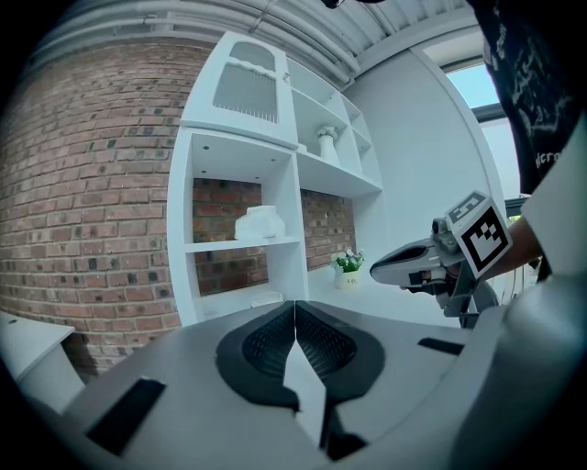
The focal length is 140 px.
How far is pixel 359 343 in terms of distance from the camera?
0.168 feet

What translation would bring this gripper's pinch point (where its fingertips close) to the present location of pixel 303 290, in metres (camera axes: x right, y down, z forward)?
(0.016, 0.094, 0.241)

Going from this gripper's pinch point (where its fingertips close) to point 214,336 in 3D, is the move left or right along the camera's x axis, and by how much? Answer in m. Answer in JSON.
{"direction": "left", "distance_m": 0.050}

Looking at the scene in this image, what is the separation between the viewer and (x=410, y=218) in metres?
0.678

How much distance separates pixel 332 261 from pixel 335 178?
369mm

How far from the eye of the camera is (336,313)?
0.084 m

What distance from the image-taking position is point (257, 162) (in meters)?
0.375

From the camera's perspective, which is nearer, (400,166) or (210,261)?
(210,261)

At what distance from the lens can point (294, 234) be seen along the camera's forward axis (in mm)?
366

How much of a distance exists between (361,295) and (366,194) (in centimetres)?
65.7

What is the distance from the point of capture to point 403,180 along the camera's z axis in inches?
26.87

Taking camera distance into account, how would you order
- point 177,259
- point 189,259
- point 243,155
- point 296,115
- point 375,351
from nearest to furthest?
point 375,351 → point 177,259 → point 189,259 → point 243,155 → point 296,115

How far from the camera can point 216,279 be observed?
1.604 ft

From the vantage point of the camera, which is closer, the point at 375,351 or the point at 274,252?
the point at 375,351

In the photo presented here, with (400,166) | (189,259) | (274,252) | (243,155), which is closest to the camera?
(189,259)

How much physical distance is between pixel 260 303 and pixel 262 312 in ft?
1.016

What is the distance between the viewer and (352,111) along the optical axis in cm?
74.6

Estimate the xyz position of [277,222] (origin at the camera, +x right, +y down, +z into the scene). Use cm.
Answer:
(-3.8, -2.8, 31.8)

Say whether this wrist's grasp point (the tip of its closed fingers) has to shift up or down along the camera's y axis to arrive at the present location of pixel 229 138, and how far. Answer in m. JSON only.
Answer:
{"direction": "up", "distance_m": 0.270}

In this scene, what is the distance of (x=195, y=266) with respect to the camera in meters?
0.447

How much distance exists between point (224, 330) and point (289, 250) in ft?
1.066

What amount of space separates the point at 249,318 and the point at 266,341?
18 mm

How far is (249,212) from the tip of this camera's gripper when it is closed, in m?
0.253

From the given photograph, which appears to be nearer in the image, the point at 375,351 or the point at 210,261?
the point at 375,351

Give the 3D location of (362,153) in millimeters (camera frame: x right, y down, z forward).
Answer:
(471, -555, 812)

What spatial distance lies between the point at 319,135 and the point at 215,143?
1.849 feet

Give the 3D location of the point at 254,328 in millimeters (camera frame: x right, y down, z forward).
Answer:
(-22, 52, 67)
